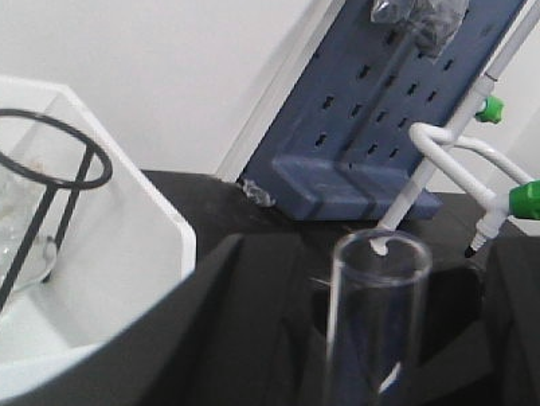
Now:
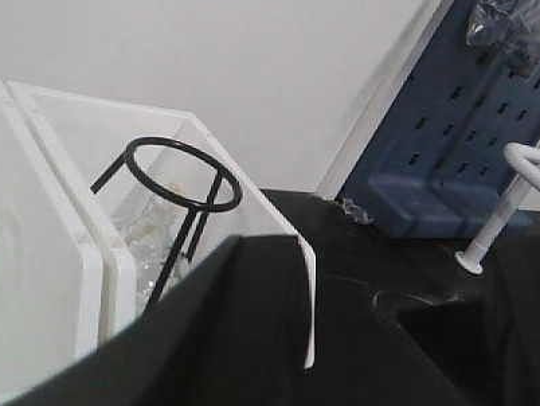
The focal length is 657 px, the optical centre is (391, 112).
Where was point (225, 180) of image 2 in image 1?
[95, 156]
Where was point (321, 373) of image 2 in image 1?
hidden
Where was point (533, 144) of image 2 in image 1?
[442, 125]
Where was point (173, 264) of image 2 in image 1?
[30, 247]
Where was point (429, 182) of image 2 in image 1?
[337, 163]
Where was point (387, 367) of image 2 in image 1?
hidden
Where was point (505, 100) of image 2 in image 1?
[415, 80]
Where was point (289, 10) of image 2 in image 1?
out of view
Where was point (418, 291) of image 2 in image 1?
[320, 272]
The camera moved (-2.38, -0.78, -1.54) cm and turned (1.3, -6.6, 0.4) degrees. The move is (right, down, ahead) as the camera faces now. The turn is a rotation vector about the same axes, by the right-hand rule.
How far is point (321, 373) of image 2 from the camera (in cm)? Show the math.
In image 1: hidden, so can't triangulate
Depth by eye: about 54.8 cm
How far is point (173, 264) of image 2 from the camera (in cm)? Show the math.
In image 1: (30, 247)
Lens distortion: too large to triangulate
Depth by eye: about 41.7 cm
